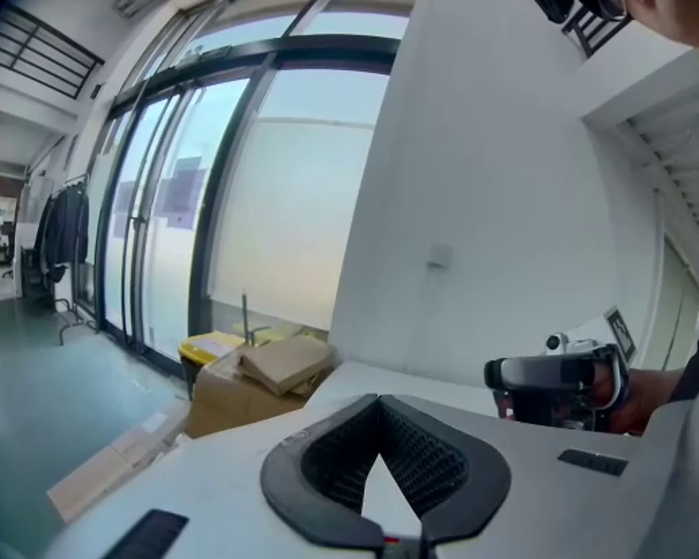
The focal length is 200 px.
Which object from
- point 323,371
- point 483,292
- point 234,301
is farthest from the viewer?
point 234,301

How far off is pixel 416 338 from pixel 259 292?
36.63 inches

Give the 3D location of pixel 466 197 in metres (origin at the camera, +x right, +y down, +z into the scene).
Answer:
(0.465, -0.342, 0.727)

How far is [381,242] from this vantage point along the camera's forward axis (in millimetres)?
776

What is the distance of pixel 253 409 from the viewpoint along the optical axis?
1.749ft

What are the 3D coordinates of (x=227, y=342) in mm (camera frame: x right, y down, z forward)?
(-666, 327, 1003)

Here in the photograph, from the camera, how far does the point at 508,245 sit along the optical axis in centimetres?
71.1

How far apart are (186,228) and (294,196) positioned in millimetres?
800

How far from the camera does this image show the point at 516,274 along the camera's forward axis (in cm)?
71.0

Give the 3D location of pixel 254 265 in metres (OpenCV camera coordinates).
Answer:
(-0.575, -0.090, 1.195)

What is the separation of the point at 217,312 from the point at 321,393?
3.481 ft

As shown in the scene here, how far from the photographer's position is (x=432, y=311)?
76.4cm

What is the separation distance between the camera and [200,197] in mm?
1185

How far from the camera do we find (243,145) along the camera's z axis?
1.179m

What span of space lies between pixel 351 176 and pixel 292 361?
0.984 metres

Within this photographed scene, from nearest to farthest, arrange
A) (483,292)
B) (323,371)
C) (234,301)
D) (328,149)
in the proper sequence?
(323,371)
(483,292)
(328,149)
(234,301)

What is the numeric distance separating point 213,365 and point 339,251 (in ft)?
2.573

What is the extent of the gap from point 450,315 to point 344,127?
1202 millimetres

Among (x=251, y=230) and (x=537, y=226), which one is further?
(x=251, y=230)

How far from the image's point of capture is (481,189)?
2.350ft

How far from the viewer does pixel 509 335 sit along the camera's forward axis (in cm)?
71.9

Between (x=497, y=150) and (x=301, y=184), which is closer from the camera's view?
(x=497, y=150)
